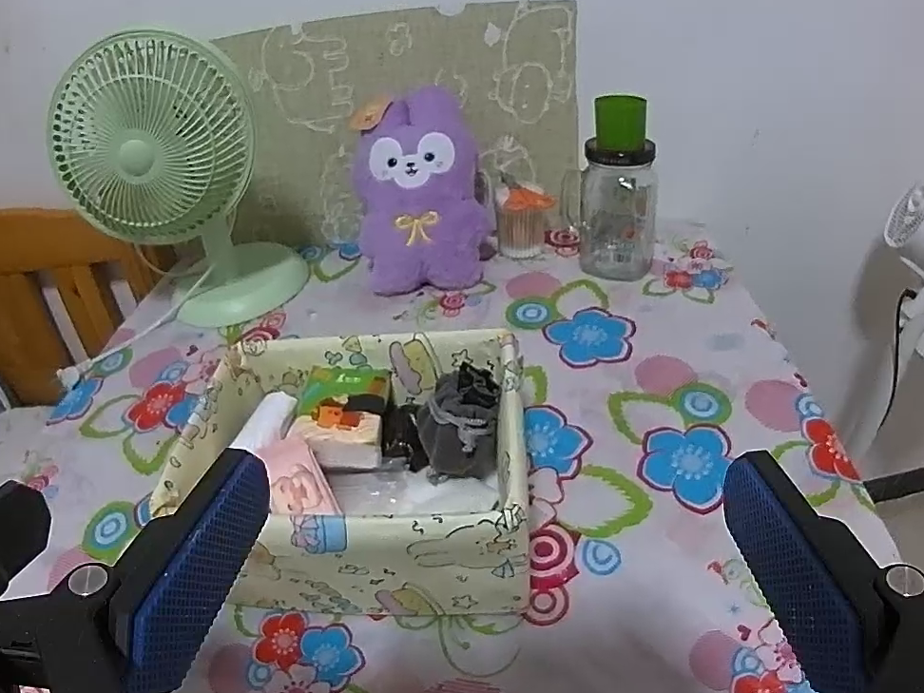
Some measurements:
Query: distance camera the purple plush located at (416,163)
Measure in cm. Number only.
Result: 59.4
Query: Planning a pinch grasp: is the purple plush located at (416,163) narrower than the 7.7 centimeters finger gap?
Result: no
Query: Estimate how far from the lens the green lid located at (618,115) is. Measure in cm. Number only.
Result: 53.5
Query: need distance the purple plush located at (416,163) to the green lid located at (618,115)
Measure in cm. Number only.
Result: 21.1
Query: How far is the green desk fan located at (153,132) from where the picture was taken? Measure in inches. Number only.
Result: 17.1
